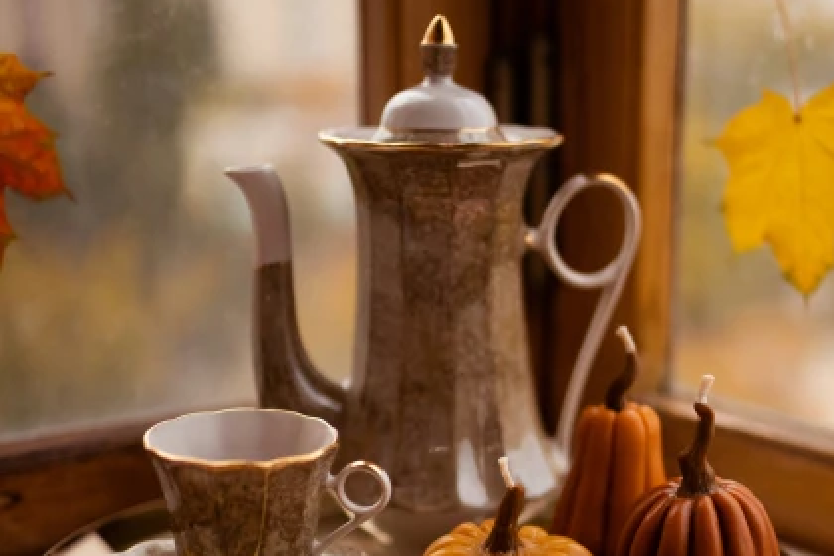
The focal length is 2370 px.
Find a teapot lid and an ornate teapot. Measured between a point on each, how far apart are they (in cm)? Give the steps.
Teapot lid: at (439, 100), depth ≈ 92.8 cm
Ornate teapot: at (433, 302), depth ≈ 94.4 cm
Gap in the image plane ≈ 7.8 cm
Depth gap = 94.4 - 92.8 = 1.6 cm
Straight-line distance = √(gap in the image plane² + depth gap²) = √(7.8² + 1.6²) = 8.0 cm
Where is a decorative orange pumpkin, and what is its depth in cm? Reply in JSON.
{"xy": [610, 467], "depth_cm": 93.2}
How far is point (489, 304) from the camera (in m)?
0.956
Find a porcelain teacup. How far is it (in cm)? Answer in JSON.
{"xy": [253, 503], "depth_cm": 84.9}
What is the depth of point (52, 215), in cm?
100.4
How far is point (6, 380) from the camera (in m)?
1.013
